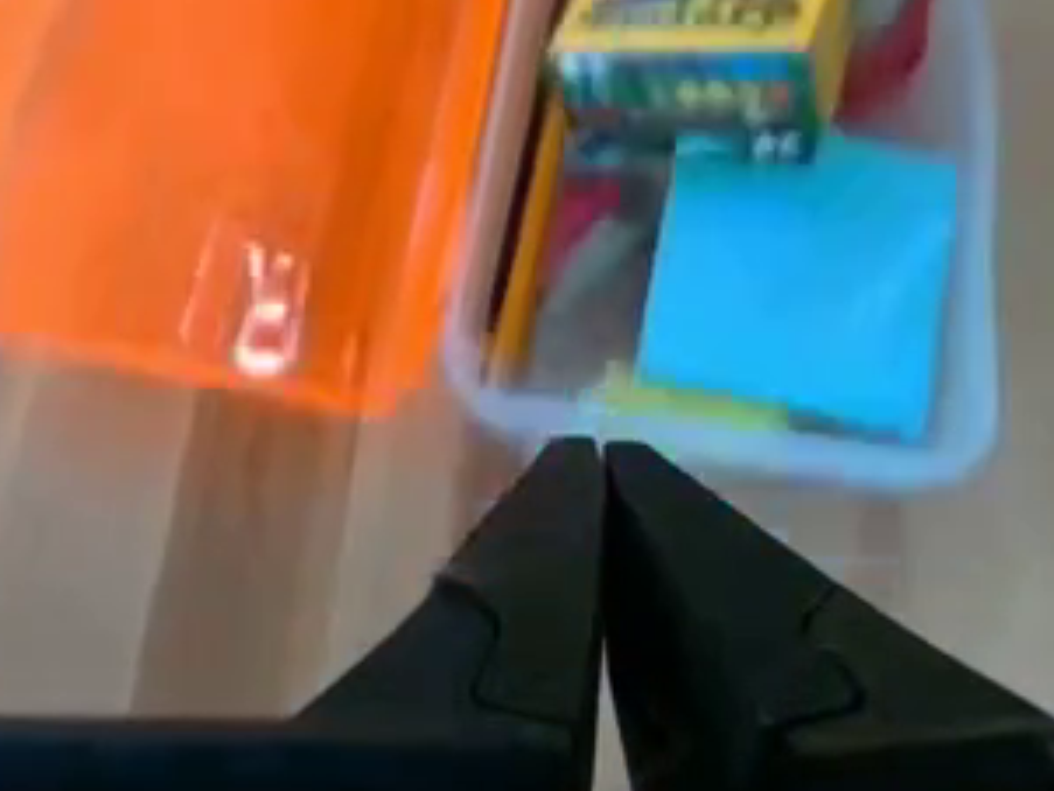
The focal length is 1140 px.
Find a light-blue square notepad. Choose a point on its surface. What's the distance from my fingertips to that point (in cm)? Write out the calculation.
Where the fingertips would meet: pixel (620, 500), depth ≈ 11.0 cm
Light-blue square notepad: pixel (796, 288), depth ≈ 29.7 cm
Ahead = object depth − fingertip depth = 29.7 − 11.0 = 18.7 cm
Right of the fingertips ≈ 6.3 cm
Down from the fingertips ≈ -2.3 cm
Straight-line distance = √(ahead² + right² + down²) = √(18.7² + 6.3² + (-2.3)²) = 19.9 cm
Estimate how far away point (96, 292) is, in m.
0.317
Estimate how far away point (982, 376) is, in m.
0.307
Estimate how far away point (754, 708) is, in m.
0.061
